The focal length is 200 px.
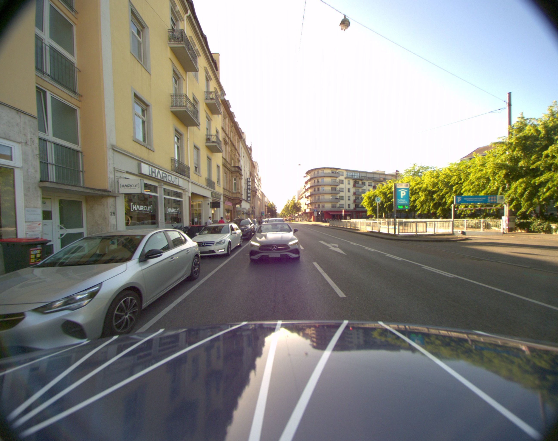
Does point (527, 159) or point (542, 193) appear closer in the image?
point (542, 193)

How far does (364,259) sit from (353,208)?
67.3 metres

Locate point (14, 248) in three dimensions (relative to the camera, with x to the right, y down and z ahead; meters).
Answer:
(-6.13, 0.60, 4.52)

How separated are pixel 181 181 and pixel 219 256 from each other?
7.88 meters

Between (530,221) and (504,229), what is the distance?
98.7 inches

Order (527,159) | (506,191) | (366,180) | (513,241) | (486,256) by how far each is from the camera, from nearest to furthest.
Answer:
(486,256)
(513,241)
(527,159)
(506,191)
(366,180)

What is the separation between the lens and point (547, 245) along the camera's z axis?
969 centimetres

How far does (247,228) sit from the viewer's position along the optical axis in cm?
1432

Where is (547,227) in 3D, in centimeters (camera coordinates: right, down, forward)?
(1805, 32, 1323)

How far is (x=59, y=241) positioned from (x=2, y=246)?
2139mm

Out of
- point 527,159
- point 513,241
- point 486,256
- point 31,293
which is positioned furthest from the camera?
point 527,159

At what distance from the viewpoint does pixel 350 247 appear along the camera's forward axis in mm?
10655

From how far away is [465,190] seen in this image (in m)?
19.6

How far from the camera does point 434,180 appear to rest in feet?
79.3

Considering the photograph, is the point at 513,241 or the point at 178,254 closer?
the point at 178,254

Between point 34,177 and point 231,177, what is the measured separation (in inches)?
906

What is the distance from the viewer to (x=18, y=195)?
506 cm

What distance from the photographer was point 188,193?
14.5m

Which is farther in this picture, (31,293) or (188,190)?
(188,190)

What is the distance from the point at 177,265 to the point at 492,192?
2369 centimetres

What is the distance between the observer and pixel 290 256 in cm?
643

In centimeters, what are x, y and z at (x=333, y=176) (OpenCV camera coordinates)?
(1765, -1549, 6509)

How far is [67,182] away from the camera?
23.1 ft
